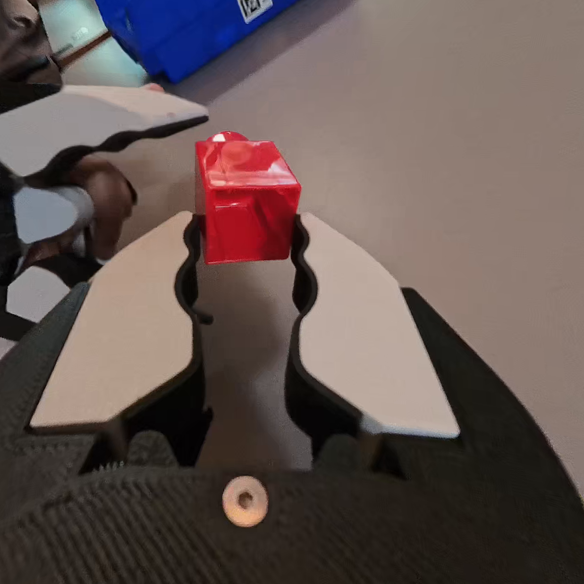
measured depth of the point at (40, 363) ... 2.8 inches
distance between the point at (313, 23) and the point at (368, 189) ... 10.4 inches
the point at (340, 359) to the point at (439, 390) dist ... 0.7 inches
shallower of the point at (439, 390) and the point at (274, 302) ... the point at (439, 390)
